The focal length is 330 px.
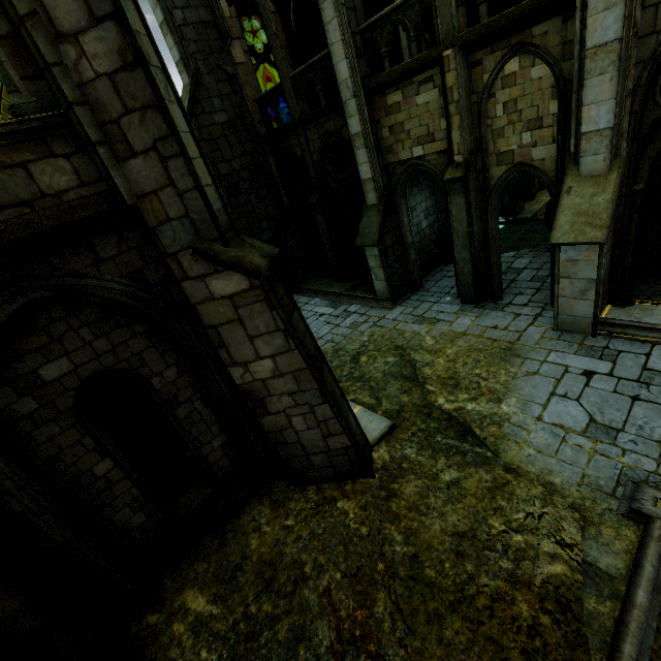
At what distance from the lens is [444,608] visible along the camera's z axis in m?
4.09

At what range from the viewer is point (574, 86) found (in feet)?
20.7

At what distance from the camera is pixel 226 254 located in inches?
155

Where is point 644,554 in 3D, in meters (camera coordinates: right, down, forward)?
(3.93, 2.79, 4.13)

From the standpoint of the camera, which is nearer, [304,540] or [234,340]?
[234,340]

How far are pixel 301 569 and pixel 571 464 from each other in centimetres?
466

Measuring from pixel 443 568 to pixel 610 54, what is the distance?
871 cm

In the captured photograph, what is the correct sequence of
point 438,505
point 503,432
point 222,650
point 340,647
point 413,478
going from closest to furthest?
point 340,647
point 222,650
point 438,505
point 413,478
point 503,432

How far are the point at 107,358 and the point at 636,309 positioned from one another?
1070cm

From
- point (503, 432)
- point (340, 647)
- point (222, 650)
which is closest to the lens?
point (340, 647)

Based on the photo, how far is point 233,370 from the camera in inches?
193

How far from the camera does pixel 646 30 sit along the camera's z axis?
561 centimetres

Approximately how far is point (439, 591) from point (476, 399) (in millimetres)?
3953

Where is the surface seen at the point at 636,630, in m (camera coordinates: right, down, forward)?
(3.35, 3.28, 3.62)

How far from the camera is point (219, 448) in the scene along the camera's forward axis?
5816 millimetres

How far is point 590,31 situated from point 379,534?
912cm

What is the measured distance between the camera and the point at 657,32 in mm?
5535

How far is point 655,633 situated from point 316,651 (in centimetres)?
401

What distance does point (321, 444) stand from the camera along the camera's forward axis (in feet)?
18.5

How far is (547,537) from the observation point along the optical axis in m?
4.56

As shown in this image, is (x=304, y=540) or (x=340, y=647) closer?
(x=340, y=647)

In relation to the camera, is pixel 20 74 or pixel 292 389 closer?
pixel 20 74

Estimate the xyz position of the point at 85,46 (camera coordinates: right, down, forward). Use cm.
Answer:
(-232, -268, 312)
